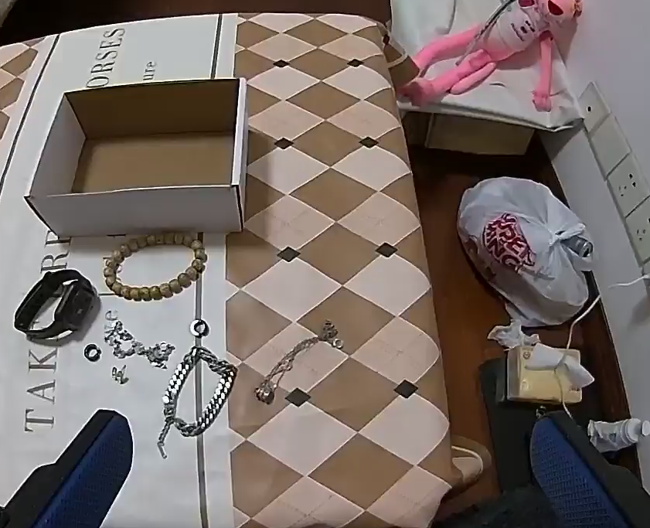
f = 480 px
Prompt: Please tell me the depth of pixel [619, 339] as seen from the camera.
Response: I'd estimate 75.9 centimetres.

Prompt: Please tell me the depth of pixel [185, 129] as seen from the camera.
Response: I'd estimate 44.6 centimetres.

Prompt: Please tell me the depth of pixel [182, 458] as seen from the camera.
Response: I'd estimate 32.4 centimetres.

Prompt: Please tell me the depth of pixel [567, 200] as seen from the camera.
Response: I'd estimate 90.4 centimetres.

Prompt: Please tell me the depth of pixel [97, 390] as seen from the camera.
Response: I'd estimate 33.9 centimetres.

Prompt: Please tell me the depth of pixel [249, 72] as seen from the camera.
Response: I'd estimate 49.7 centimetres.

